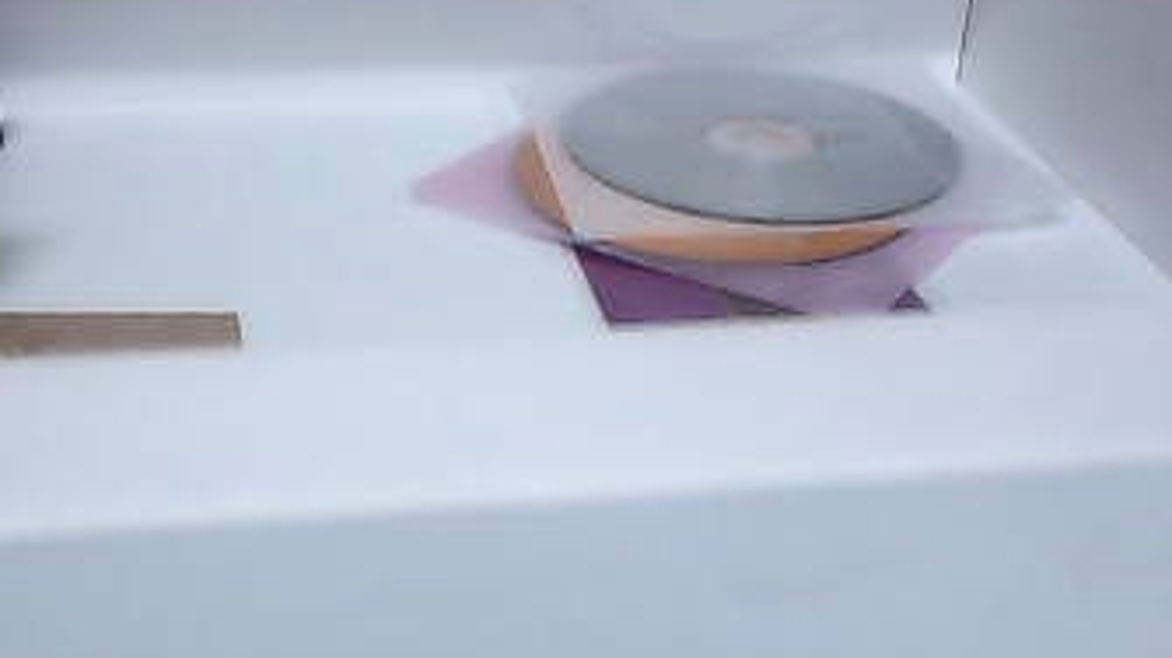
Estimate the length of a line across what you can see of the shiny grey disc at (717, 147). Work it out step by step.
Physical size ≈ 11.6 cm
Edge pixels: (565, 147), (956, 147)
Size in pixels = 956 - 565 = 391 px
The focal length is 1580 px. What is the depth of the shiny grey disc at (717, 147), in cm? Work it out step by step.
Depth = focal length * physical size / size in pixels = 1580 * 11.6 / 391 = 46.9 cm
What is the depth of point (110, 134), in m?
0.479
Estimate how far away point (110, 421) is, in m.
0.086
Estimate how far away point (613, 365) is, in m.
0.093
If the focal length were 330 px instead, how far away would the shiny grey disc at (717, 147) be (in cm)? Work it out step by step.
Depth = focal length * physical size / size in pixels = 330 * 11.6 / 391 = 9.8 cm
